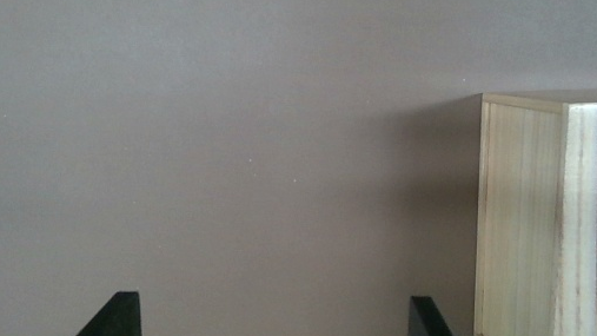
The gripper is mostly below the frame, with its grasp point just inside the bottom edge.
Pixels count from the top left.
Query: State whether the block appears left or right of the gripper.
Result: right
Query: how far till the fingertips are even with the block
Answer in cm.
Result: 24.1
